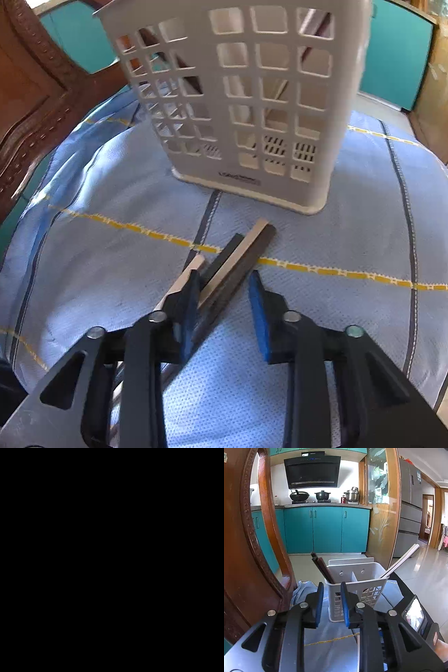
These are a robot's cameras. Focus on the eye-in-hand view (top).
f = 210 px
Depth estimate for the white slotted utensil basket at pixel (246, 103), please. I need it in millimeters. 93
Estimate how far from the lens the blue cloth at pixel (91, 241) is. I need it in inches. 6.0
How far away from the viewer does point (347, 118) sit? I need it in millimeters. 78
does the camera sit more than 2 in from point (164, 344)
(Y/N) Y.
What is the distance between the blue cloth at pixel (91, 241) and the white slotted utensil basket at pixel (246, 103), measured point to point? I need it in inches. 6.1
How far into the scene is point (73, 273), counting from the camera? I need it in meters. 0.141
